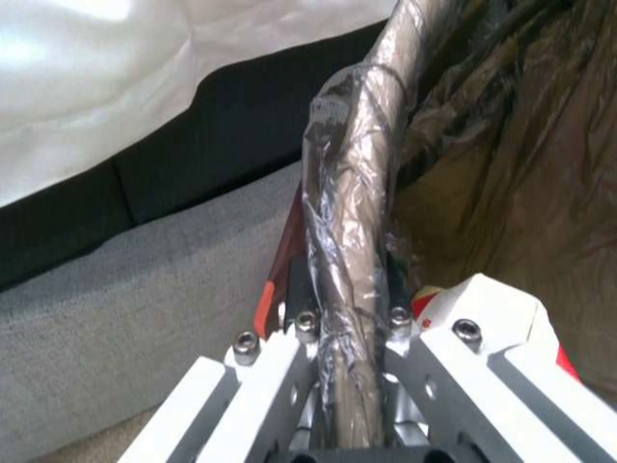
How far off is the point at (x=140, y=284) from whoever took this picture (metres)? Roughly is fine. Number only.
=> 0.28
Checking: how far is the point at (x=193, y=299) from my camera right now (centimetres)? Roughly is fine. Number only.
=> 32
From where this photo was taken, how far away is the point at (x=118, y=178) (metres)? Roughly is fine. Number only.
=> 0.26
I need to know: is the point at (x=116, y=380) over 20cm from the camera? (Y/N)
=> Y.
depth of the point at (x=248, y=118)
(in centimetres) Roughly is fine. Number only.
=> 29
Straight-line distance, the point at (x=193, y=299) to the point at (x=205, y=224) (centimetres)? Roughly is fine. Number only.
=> 6
